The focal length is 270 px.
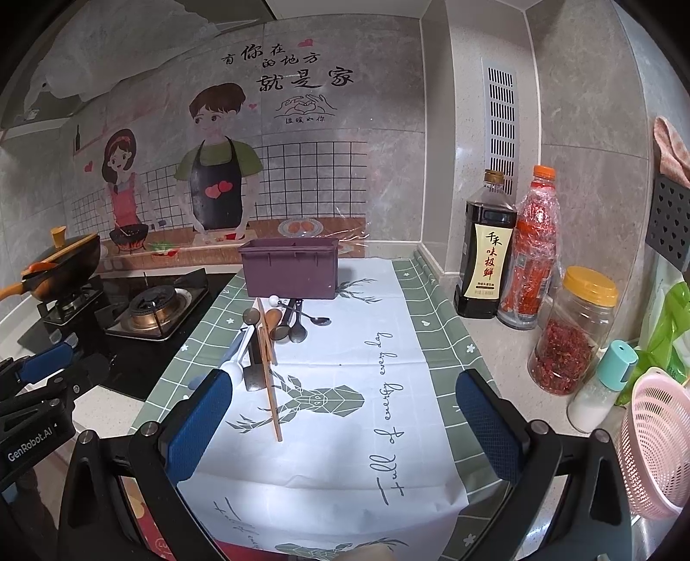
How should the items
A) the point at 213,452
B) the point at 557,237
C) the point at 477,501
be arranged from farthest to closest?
the point at 557,237 → the point at 213,452 → the point at 477,501

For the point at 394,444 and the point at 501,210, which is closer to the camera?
the point at 394,444

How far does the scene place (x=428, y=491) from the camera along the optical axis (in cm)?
18.8

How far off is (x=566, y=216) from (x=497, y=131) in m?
0.198

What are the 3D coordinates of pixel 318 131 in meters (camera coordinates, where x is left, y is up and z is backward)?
(0.061, 0.386, -0.549)

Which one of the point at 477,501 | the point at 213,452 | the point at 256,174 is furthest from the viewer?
the point at 256,174

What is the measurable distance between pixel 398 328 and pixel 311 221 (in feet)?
1.219

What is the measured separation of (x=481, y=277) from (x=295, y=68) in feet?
2.066

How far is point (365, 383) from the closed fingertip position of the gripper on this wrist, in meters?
0.216

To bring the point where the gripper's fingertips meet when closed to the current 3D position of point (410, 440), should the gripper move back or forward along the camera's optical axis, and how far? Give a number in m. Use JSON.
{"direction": "forward", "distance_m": 0.119}

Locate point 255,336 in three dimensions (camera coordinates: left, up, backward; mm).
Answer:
(145, -71, -411)

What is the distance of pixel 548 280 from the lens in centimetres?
36.0

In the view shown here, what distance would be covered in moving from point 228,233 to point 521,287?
70.5 centimetres

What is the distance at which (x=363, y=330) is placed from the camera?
43.2cm

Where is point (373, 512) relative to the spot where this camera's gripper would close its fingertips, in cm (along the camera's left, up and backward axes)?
(-2.5, -15.7, -4.4)

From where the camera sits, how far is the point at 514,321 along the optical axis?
40.8 centimetres

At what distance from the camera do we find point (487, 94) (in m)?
0.328

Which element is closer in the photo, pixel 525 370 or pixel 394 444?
pixel 394 444

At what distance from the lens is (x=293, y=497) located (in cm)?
19.0

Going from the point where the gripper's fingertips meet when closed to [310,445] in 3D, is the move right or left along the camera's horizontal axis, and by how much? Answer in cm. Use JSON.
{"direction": "left", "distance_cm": 3.7}

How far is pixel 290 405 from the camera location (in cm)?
29.7

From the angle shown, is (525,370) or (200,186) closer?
(525,370)

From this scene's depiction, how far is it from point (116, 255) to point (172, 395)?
0.775 meters

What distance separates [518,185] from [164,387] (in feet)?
2.276

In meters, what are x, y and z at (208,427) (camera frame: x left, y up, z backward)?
(0.050, -0.050, -0.080)

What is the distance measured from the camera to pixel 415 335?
1.370ft

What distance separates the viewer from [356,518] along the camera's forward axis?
6.67 inches
